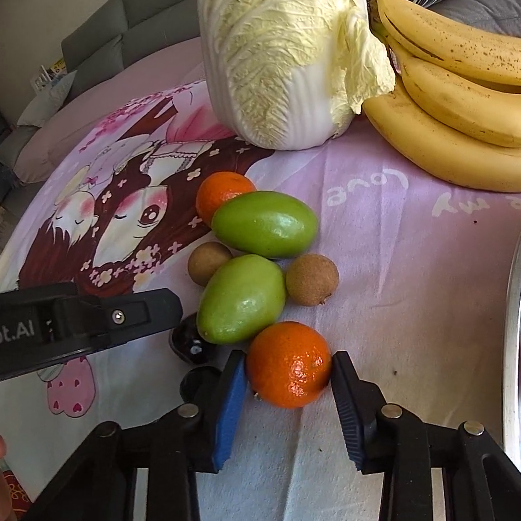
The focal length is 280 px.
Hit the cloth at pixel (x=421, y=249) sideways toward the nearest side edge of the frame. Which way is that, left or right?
right
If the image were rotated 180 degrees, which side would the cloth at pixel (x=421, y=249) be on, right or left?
left
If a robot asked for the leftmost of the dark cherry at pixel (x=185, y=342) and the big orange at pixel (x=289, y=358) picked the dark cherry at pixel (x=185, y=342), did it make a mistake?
no
